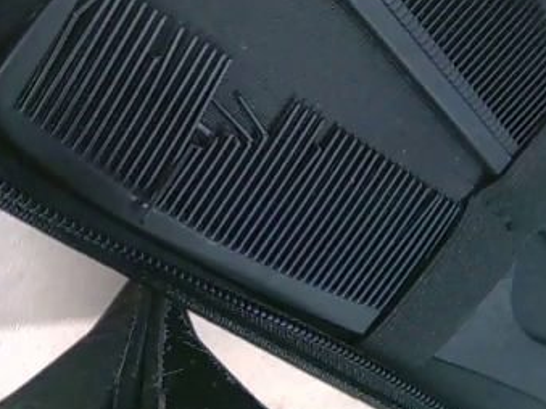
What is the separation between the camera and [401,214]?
0.135 m

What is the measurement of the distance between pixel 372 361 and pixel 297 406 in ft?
0.142

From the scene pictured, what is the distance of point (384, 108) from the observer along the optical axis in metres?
0.125

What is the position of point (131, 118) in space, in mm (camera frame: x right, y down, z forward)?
(-25, -15, 110)

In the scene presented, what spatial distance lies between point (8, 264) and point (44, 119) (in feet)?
0.155

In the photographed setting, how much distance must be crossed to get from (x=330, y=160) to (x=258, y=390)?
7.9cm

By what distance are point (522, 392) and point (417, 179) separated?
74mm

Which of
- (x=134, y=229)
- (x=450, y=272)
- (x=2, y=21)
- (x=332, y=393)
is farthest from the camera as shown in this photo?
(x=332, y=393)

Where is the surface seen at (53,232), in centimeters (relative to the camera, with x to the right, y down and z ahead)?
(-4.0, 0.5, 11.2)

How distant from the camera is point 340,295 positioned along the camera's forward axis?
0.138 meters

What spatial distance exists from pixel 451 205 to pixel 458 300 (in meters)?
0.025

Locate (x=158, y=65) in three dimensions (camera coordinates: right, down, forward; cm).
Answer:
(-2.0, -2.4, 10.8)

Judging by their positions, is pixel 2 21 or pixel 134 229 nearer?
pixel 2 21

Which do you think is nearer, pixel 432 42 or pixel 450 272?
pixel 432 42

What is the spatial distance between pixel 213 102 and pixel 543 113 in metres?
0.070

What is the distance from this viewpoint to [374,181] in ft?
0.428

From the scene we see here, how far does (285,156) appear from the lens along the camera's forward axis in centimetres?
12.2

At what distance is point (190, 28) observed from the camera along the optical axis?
107mm

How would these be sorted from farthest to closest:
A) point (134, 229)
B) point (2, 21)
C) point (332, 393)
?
point (332, 393)
point (134, 229)
point (2, 21)

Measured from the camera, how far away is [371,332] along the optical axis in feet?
0.474

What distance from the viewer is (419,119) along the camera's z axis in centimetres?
12.8

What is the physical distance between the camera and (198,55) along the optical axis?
0.359ft

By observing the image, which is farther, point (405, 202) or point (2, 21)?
point (405, 202)
